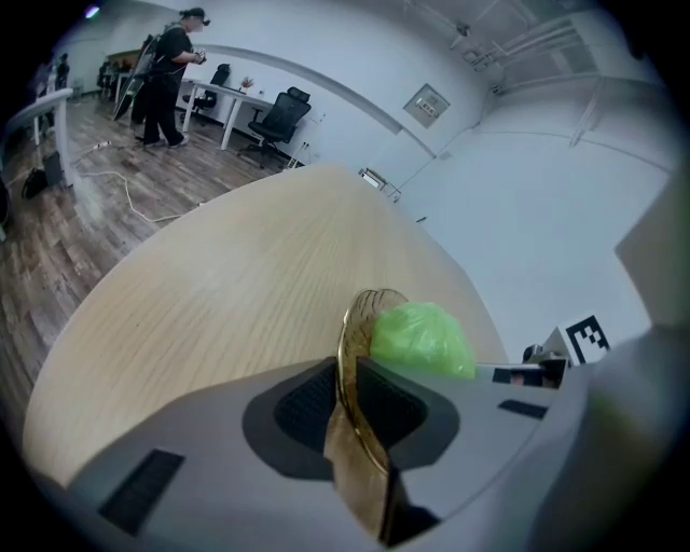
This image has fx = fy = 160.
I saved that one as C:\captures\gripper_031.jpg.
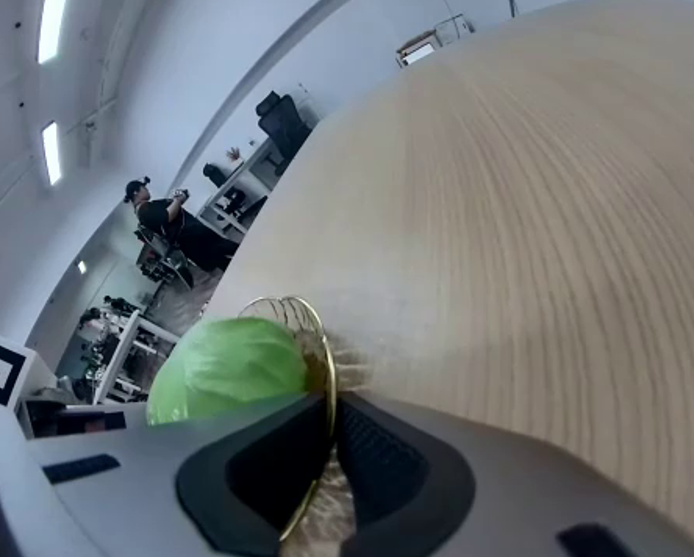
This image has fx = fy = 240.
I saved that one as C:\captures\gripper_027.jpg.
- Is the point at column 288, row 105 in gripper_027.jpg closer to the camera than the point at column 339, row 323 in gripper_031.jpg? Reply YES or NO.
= NO
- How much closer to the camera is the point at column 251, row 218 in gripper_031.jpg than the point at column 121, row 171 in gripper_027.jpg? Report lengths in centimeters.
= 319.3
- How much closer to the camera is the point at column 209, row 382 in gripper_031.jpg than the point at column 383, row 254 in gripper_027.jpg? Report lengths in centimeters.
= 10.0
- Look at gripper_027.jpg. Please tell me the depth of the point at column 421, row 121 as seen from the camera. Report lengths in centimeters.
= 25.0
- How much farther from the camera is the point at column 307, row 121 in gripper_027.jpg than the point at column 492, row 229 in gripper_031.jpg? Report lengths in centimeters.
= 176.6
